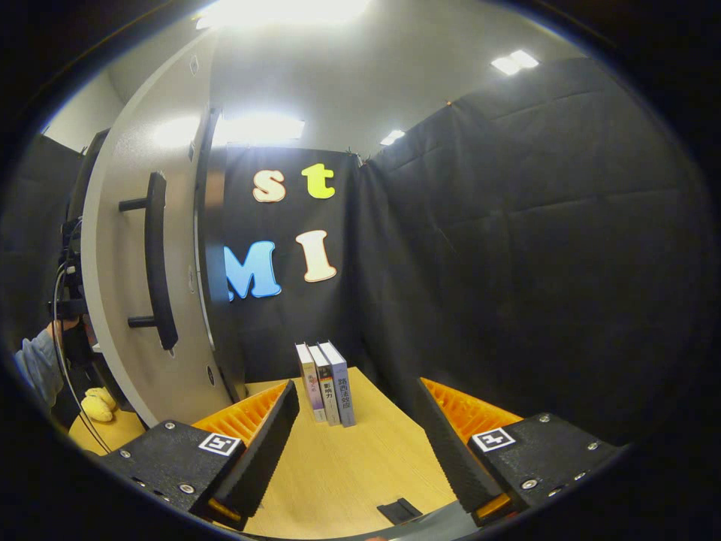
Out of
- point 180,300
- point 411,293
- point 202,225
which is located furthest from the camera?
point 411,293

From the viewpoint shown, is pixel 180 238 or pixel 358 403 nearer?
pixel 180 238

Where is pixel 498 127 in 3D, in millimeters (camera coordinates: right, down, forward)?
(432, -507, 523)

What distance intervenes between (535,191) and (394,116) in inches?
100.91

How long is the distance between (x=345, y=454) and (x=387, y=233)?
0.951 m

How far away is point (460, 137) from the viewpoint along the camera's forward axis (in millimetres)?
665

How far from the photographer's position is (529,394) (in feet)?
1.486

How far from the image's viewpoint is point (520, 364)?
50.3cm

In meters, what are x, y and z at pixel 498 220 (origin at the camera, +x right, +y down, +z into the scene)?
(0.388, -0.161, 0.581)

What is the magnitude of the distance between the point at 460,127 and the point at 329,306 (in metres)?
0.993

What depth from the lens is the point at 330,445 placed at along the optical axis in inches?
15.31

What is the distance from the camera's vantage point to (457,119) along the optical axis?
663 millimetres

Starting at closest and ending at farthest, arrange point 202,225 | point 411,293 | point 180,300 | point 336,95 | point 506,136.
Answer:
point 180,300 < point 202,225 < point 506,136 < point 411,293 < point 336,95

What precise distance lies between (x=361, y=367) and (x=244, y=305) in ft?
2.047

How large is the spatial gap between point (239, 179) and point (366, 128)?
2256 millimetres

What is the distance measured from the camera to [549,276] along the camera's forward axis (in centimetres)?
45.1

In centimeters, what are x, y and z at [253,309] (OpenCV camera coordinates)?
(-44.2, 18.0, 91.1)

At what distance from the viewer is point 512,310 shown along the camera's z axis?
1.797 ft

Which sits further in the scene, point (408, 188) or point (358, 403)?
point (408, 188)

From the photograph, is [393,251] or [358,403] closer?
[358,403]

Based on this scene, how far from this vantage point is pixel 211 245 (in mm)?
434

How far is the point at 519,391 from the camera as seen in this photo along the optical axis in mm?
485

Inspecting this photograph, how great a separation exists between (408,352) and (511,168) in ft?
2.727
